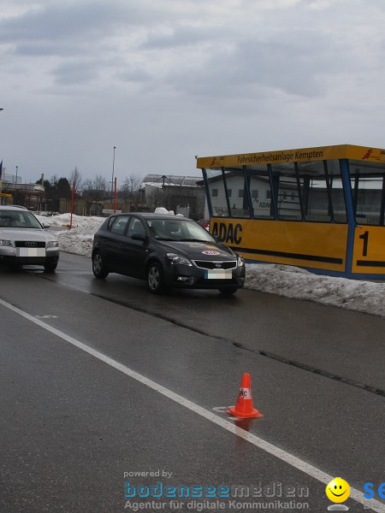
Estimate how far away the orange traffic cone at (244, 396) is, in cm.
532.4
